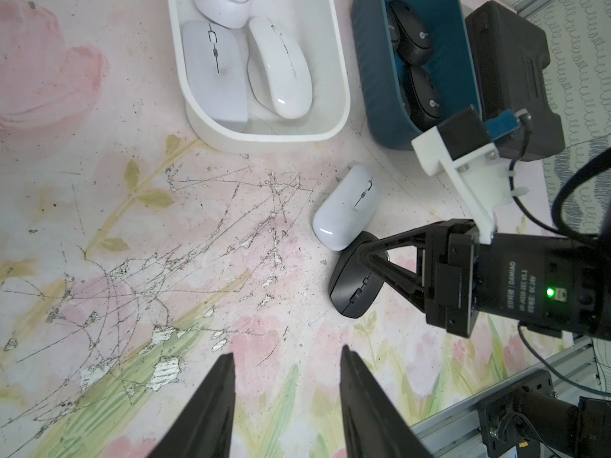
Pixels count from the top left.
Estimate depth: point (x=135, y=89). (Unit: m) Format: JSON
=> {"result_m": 0.227}
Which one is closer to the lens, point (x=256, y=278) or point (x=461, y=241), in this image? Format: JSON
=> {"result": "point (x=461, y=241)"}
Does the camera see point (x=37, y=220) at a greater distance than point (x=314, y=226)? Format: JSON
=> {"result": false}
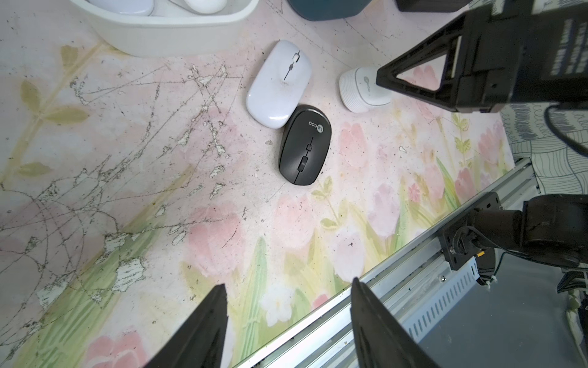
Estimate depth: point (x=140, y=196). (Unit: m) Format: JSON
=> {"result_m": 0.199}
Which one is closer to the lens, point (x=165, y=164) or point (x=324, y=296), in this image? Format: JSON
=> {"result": "point (x=165, y=164)"}
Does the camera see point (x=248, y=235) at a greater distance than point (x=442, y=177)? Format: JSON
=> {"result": false}
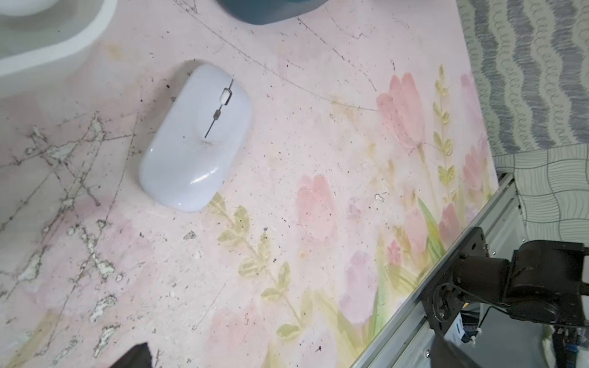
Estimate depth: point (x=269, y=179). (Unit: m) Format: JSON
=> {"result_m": 0.272}
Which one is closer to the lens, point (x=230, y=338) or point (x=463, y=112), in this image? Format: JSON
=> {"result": "point (x=230, y=338)"}
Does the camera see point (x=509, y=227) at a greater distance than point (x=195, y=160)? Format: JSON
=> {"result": true}
